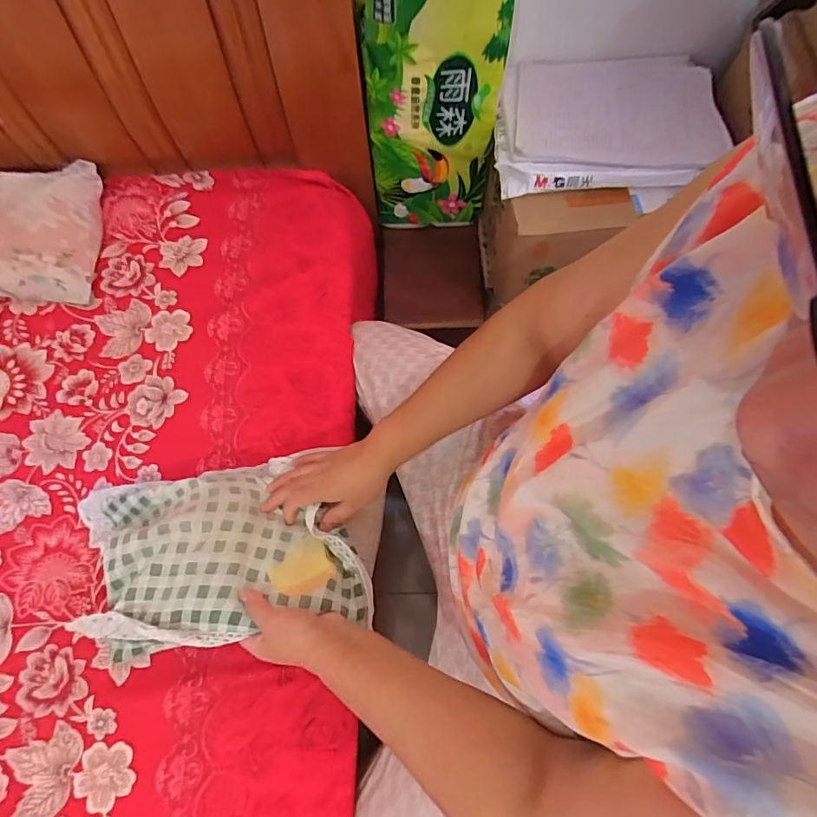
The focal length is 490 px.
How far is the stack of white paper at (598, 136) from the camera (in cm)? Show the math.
Endpoints: (495, 148), (729, 132)
Physical span ≈ 35.8 cm
Span in pixels = √((729 − 495)² + (148 − 132)²) = 235 px
Distance from the camera = focal length × physical span / span in pixels = 490 × 35.8 / 235 = 74.6 cm
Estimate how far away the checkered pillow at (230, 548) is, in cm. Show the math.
Endpoints: (69, 629), (371, 579)
Physical span ≈ 36.8 cm
Span in pixels = √((371 − 69)² + (629 − 579)²) = 306 px
Distance from the camera = focal length × physical span / span in pixels = 490 × 36.8 / 306 = 58.9 cm
